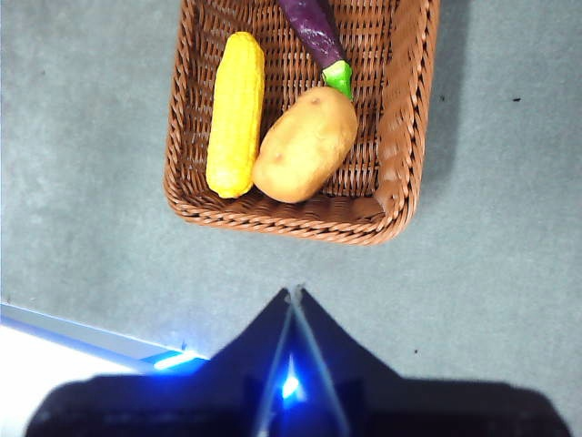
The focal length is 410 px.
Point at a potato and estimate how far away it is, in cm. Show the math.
Position in the image: (305, 145)
Edge pixels: (265, 193), (347, 97)
Apparent size = √((347 - 265)² + (193 - 97)²) = 126 px
Physical size ≈ 9.1 cm
Distance from the camera = focal length · physical size / apparent size = 410 · 9.1 / 126 = 29.6 cm
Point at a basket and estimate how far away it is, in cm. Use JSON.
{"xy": [393, 137], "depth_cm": 29.6}
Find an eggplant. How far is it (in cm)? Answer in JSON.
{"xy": [314, 37], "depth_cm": 31.0}
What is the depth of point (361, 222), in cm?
28.0
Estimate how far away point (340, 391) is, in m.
0.069
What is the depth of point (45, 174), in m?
0.439
